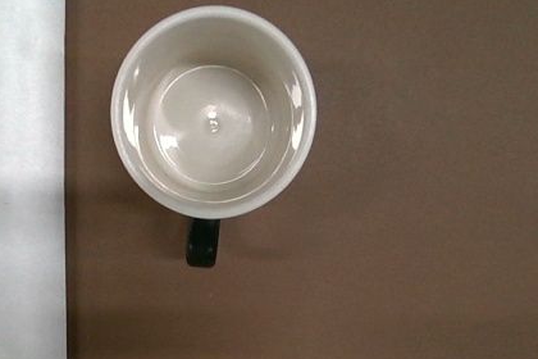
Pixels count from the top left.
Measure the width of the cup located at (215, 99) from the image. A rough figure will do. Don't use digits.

ninety-five millimetres

